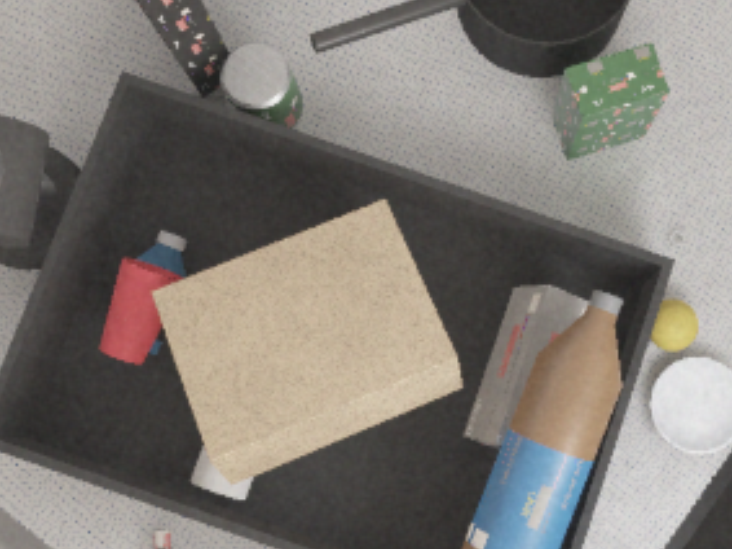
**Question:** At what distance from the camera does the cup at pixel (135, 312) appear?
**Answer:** Roughly 123cm.

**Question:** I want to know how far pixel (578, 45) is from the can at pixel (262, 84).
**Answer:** It's about 33cm.

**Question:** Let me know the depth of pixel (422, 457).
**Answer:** Depth: 130cm.

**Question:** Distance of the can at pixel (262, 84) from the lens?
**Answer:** 127cm or so.

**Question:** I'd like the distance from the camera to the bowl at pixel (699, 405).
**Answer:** The camera is 128cm from the bowl at pixel (699, 405).

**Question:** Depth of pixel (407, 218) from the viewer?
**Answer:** 134cm.

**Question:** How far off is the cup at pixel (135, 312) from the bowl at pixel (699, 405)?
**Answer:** 60cm or so.

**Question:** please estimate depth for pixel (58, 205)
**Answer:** Maybe 134cm.

